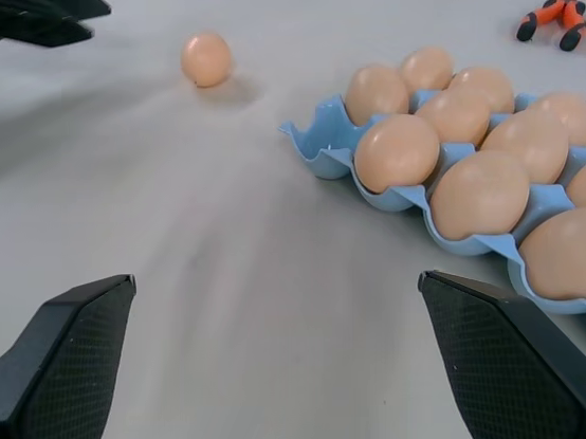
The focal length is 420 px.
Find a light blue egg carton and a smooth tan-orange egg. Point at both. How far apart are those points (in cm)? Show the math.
Light blue egg carton: pixel (319, 153), depth ≈ 23.9 cm
Smooth tan-orange egg: pixel (531, 134), depth ≈ 22.3 cm
Difference across the image ≈ 11.2 cm
Depth difference = 23.9 - 22.3 = 1.6 cm
Total distance = √(difference across the image² + depth difference²) = √(11.2² + 1.6²) = 11.3 cm
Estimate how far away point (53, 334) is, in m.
0.067
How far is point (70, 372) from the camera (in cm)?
6.7
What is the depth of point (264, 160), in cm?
27.9
